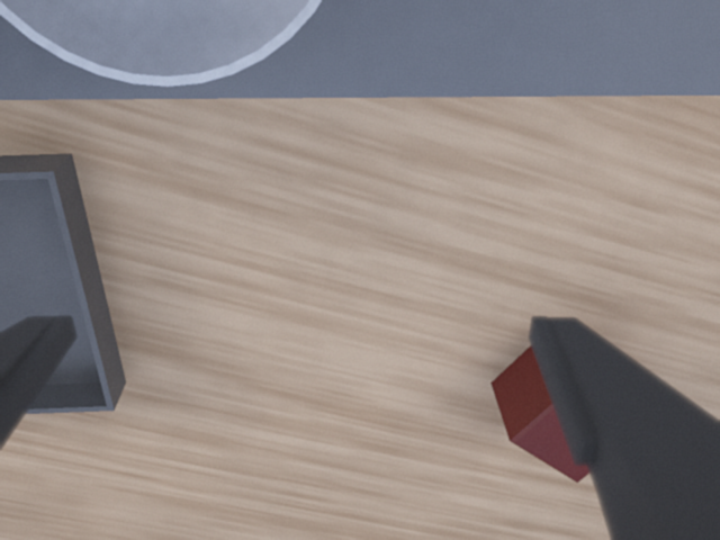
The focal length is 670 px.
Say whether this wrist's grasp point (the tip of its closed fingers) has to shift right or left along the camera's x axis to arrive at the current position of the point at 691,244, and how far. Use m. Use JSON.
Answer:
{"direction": "right", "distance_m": 0.155}

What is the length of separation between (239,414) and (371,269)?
0.10 m

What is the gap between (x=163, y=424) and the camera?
337 millimetres

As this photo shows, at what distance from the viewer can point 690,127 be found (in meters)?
0.27

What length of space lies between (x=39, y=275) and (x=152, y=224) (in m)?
0.06

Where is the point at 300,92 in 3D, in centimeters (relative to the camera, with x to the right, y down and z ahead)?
(-2.3, -6.8, 25.9)

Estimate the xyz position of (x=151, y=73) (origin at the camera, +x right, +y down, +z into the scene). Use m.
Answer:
(-0.066, -0.062, 0.211)

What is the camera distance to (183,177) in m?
0.27

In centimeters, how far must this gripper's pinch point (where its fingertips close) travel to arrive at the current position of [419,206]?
19.2

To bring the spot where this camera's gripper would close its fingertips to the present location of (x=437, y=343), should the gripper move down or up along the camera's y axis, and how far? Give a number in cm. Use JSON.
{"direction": "down", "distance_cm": 2.7}

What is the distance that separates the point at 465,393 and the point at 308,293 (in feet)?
0.31

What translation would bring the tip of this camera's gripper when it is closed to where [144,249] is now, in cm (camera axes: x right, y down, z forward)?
(-8.4, -1.7, 19.1)

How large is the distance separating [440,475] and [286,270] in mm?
148

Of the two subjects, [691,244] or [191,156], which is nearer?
[191,156]

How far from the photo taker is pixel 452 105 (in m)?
0.26

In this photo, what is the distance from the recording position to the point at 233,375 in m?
0.32

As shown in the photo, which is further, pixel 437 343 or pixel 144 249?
pixel 437 343

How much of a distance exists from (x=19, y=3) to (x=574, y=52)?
0.628 feet

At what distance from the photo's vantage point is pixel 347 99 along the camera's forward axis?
0.856 ft

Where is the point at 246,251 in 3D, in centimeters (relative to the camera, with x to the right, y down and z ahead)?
(-4.9, -0.8, 29.1)

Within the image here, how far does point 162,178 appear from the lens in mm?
274

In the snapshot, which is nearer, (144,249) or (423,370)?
(144,249)

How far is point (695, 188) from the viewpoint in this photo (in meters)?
0.28

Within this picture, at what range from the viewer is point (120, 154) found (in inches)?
10.57

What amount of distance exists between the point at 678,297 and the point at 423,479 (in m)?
0.16
